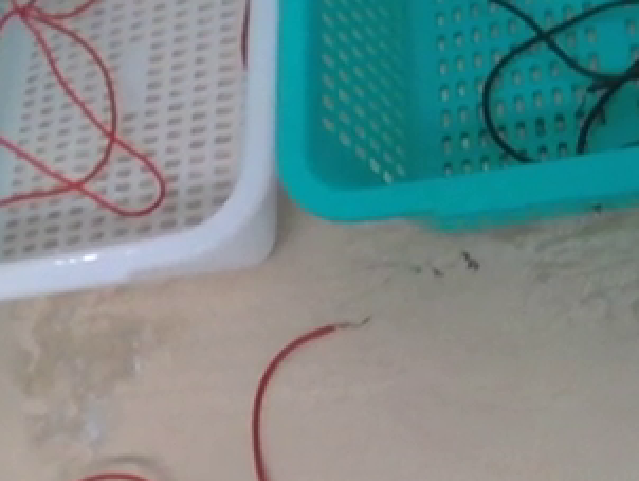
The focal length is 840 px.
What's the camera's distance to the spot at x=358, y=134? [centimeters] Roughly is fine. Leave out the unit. 38
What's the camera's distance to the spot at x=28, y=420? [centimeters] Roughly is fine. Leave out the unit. 45
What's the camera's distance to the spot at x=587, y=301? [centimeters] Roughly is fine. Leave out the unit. 38
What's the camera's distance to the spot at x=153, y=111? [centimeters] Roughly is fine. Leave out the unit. 50
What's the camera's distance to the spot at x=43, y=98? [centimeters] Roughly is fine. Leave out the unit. 54
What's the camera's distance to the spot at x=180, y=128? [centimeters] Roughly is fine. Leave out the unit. 49
